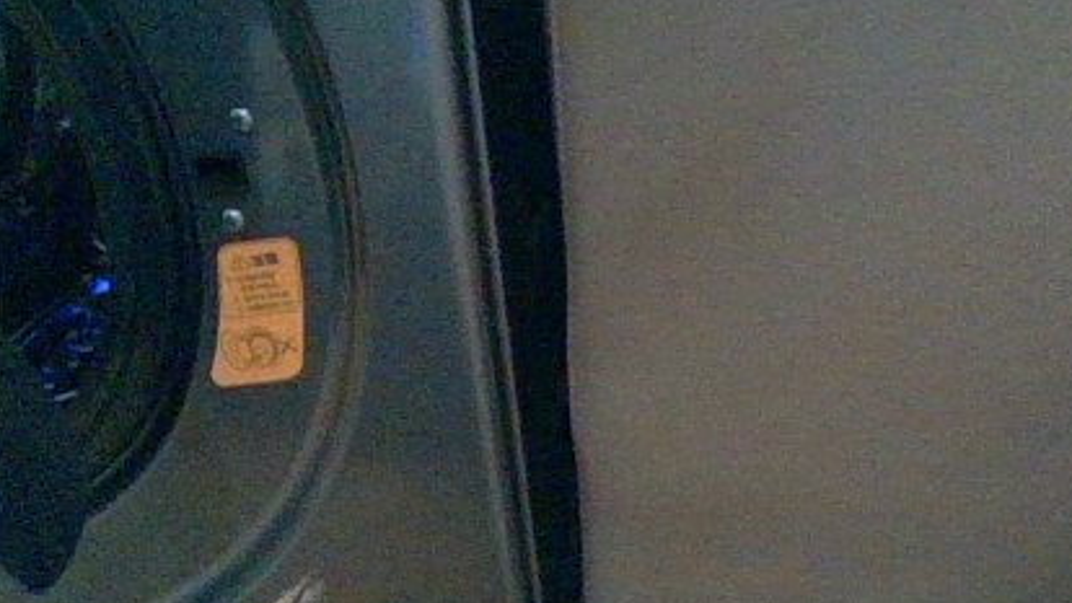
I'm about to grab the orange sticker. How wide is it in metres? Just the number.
0.035
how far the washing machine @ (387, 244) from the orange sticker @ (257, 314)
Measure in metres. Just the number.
0.065
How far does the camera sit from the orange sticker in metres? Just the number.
0.405
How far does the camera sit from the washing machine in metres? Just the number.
0.386
